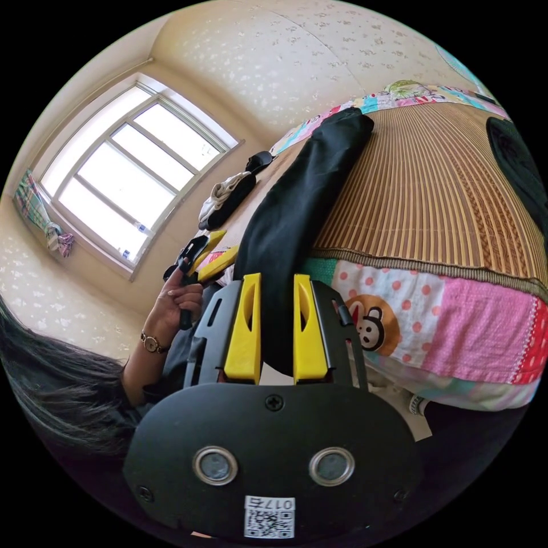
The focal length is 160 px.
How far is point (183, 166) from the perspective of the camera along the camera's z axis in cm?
132.0

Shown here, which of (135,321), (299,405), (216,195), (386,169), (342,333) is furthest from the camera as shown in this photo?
(135,321)

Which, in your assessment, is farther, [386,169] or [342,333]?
[386,169]

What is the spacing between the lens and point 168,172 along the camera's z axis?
1.251 metres

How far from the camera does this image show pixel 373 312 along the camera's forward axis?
0.137m

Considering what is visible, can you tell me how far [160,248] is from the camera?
1283mm

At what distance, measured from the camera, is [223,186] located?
67.8 cm

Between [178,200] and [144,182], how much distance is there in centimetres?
48.6

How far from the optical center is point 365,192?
0.654ft

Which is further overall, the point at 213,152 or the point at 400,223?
the point at 213,152

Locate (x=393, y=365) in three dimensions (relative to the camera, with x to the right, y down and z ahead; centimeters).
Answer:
(12.1, 8.8, 12.4)

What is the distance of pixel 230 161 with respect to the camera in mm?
1428

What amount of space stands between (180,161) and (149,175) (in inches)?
14.23

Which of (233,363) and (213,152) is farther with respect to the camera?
(213,152)

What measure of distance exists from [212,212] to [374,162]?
677mm

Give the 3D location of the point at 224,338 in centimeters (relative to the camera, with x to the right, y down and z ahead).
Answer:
(-2.5, 2.9, 7.2)

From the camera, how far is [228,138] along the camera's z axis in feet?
4.547

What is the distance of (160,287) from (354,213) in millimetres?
1707

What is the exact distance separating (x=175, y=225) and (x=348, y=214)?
160.5cm

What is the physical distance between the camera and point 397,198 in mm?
159

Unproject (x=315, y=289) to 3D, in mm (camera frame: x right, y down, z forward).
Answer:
(26, 6, 101)

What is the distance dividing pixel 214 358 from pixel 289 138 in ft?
5.027

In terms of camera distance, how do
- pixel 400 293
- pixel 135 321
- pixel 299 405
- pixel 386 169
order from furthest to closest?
1. pixel 135 321
2. pixel 386 169
3. pixel 400 293
4. pixel 299 405
